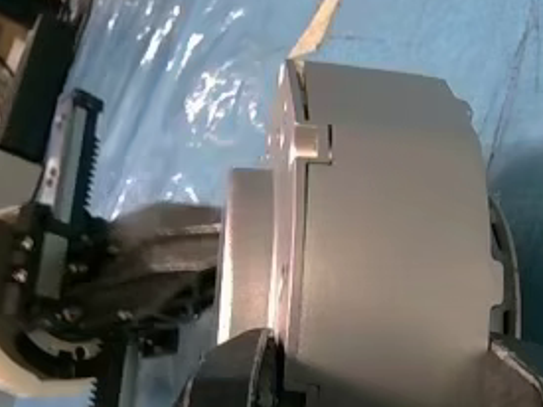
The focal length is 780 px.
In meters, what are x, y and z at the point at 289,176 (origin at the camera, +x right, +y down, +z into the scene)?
(0.002, -0.003, 0.104)

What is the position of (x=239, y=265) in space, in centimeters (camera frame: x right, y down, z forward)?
(-0.4, 0.9, 10.8)

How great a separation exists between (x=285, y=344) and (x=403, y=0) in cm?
17.1

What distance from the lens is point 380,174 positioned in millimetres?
104

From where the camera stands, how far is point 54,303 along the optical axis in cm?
22.4

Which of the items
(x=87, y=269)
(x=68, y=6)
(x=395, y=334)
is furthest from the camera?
(x=68, y=6)

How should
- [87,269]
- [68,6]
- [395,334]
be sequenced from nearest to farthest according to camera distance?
[395,334] → [87,269] → [68,6]

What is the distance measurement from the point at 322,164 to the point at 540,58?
0.09 m

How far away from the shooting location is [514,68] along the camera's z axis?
0.18 meters

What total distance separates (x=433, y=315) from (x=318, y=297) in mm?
14

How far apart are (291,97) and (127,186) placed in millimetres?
364

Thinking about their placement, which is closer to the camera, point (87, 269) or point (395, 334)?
point (395, 334)

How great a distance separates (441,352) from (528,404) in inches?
0.62

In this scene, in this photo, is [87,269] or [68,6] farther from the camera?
[68,6]

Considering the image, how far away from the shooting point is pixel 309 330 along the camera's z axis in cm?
9.2

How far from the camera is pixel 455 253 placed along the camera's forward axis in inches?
3.82

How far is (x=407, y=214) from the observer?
0.328ft

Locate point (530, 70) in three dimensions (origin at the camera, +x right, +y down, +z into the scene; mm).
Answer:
(57, -29, 174)

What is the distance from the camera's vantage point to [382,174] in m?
0.10

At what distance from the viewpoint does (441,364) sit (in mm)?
92

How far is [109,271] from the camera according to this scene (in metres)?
0.22
